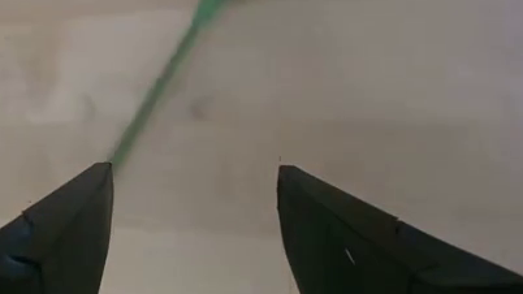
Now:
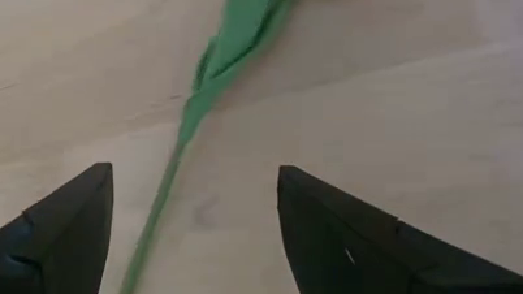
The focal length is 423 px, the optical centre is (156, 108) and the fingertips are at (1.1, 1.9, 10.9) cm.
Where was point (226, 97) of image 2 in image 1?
out of view
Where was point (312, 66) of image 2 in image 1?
out of view
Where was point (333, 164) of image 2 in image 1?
[344, 79]
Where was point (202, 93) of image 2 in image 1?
out of view
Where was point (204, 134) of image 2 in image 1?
[217, 25]
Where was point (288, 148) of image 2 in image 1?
[302, 56]
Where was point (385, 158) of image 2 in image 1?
[398, 80]
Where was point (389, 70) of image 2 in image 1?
out of view
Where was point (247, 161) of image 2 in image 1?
[256, 63]
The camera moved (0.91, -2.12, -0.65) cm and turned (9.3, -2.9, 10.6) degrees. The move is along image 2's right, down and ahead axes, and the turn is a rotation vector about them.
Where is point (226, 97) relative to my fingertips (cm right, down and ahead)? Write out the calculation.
Same point in image 1: out of view, so can't triangulate
Estimated depth ≈ 17.3 cm
Right of the camera = (x - centre x) × depth / focal length = (226 - 156) × 17.3 / 423 = 2.9 cm
Down from the camera = (y - centre y) × depth / focal length = (97 - 108) × 17.3 / 423 = -0.4 cm
From the fingertips = (right, down, depth) - fingertips = (2.9, -0.4, 17.3) - (1.1, 1.9, 10.9) = (1.8, -2.3, 6.4) cm
Would closing now pinch that exact spot? no
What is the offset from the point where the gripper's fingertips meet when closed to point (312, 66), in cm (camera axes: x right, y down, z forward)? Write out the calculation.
Same point in image 1: out of view, so can't triangulate
Estimated depth ≈ 16.1 cm
Right of the camera = (x - centre x) × depth / focal length = (312 - 156) × 16.1 / 423 = 5.9 cm
Down from the camera = (y - centre y) × depth / focal length = (66 - 108) × 16.1 / 423 = -1.6 cm
From the fingertips = (right, down, depth) - fingertips = (5.9, -1.6, 16.1) - (1.1, 1.9, 10.9) = (4.8, -3.5, 5.2) cm
Would closing now pinch that exact spot? no
